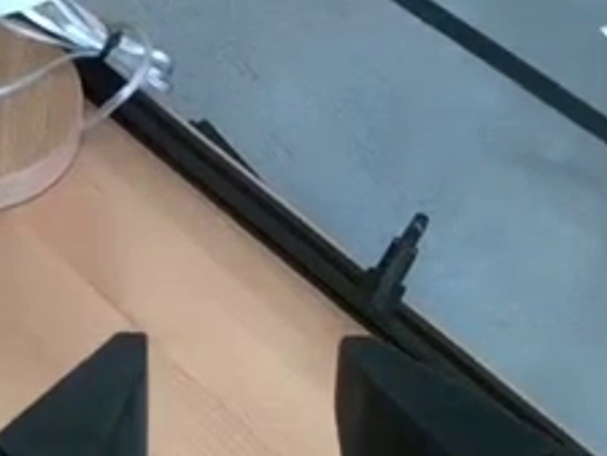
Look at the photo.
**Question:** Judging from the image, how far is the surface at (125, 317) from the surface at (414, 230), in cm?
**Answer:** about 18.3 cm

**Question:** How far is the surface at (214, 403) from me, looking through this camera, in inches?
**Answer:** about 19.5 in

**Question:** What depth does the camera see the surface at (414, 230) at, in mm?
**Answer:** about 551 mm

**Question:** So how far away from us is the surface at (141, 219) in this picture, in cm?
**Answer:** about 54.4 cm

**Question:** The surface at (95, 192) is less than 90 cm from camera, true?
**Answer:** yes

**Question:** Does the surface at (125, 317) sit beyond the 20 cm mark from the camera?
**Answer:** yes

